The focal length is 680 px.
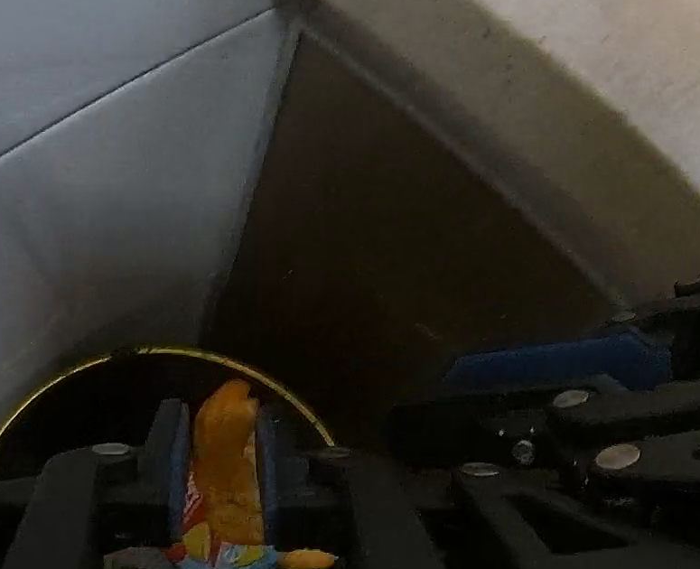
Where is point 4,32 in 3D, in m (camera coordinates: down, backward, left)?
(-0.074, -0.168, 0.098)

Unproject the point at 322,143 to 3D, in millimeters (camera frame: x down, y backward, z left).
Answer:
(-68, -322, 12)

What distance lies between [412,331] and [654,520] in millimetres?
278

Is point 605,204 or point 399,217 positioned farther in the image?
point 399,217

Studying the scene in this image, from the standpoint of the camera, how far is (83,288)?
31.9 cm

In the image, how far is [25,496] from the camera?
3.37 inches

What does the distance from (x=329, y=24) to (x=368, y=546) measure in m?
0.24

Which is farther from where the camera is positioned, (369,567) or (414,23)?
(414,23)

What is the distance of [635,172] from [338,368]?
0.926 ft

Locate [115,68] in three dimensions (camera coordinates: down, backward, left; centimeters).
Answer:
(-7.8, -22.3, 8.2)

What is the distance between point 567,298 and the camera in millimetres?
271

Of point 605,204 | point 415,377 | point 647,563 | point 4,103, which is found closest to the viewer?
point 647,563

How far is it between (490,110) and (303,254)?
7.57 inches

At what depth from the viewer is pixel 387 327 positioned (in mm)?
378

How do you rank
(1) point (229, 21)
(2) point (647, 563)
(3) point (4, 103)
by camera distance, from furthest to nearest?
1. (1) point (229, 21)
2. (3) point (4, 103)
3. (2) point (647, 563)

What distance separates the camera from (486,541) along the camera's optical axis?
0.265 feet

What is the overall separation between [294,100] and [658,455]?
10.45 inches

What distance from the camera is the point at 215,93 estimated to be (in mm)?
289

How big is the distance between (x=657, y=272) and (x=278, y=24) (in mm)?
190

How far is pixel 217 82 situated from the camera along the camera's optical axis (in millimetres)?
283

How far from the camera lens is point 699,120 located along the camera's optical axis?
205mm

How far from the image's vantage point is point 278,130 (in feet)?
1.12

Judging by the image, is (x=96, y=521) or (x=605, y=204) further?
(x=605, y=204)
